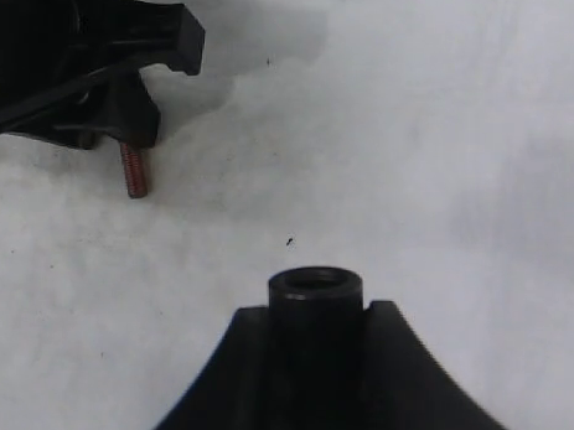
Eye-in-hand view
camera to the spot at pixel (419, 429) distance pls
7.7 cm
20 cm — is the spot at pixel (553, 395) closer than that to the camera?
no
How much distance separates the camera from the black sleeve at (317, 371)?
10.4 cm
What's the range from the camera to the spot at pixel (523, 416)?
25.8 cm
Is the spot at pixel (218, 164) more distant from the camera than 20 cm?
yes
